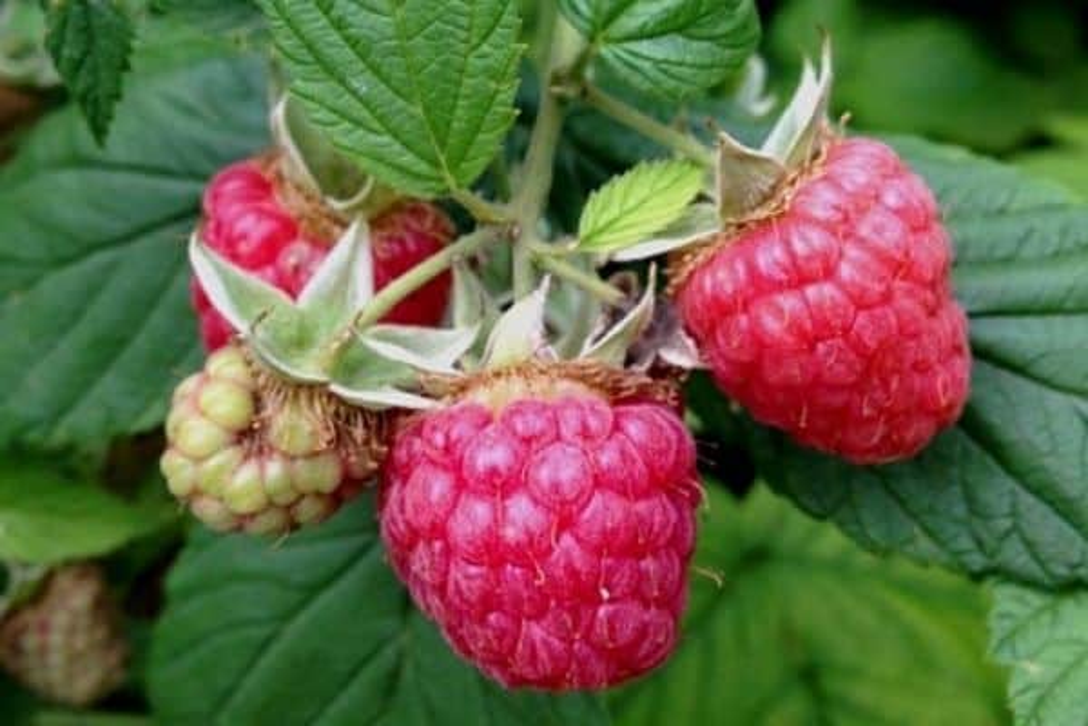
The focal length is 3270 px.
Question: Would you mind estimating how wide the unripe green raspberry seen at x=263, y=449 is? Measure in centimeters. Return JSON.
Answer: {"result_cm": 1.4}

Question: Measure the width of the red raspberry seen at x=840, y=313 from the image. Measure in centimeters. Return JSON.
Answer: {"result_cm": 2.1}

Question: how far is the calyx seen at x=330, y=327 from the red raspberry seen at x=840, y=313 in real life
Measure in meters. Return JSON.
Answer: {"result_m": 0.033}

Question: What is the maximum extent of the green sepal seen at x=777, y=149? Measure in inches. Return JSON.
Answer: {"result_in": 0.5}

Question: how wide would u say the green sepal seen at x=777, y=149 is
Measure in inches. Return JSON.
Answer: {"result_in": 0.2}

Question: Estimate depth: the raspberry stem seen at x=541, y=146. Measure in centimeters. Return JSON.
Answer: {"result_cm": 22.7}

